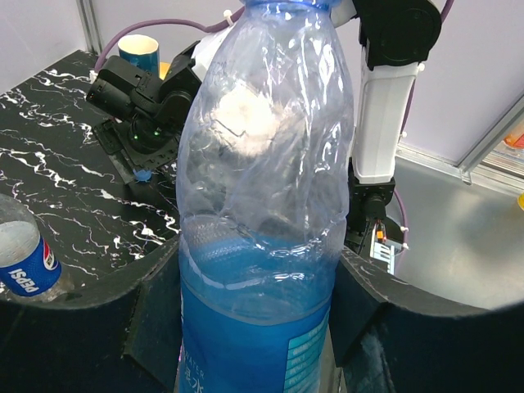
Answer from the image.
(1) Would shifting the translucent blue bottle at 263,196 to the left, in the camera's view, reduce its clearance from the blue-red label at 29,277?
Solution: yes
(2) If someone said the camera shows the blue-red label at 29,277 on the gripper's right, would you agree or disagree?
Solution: disagree
